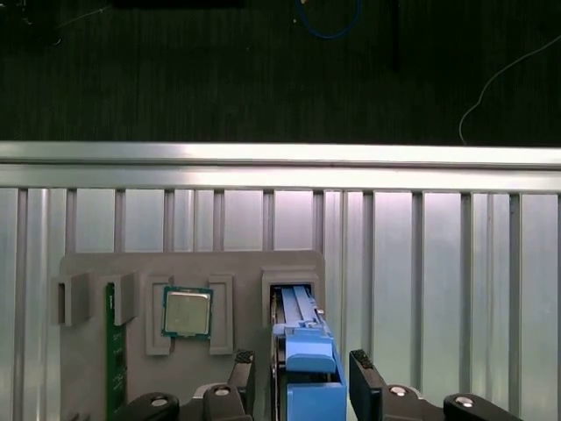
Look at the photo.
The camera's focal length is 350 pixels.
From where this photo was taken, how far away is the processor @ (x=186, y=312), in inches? Maybe 10.0in.
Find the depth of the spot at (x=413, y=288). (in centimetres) Approximately 27.5cm.
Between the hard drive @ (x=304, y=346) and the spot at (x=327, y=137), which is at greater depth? The spot at (x=327, y=137) is deeper.
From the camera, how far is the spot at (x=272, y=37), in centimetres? It's about 107.6cm away.
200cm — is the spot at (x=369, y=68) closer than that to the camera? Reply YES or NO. YES
